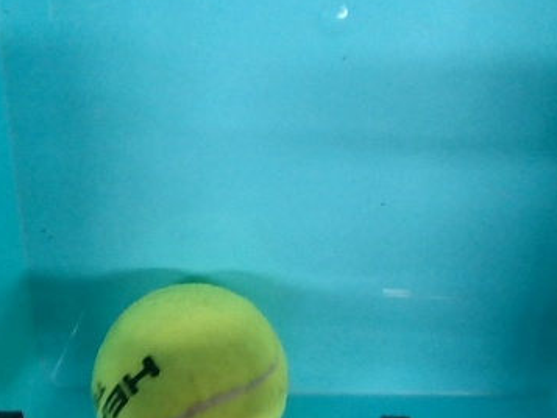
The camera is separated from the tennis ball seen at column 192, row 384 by 185 mm.
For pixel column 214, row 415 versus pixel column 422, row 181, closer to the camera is pixel column 214, row 415.
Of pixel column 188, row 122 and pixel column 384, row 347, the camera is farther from pixel column 384, row 347.
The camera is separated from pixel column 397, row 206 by 220 mm.
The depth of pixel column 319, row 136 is 208 mm.
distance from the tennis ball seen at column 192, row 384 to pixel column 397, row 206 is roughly 95 mm
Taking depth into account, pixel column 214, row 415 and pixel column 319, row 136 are 98 mm apart.
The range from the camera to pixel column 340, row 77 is 201 mm.
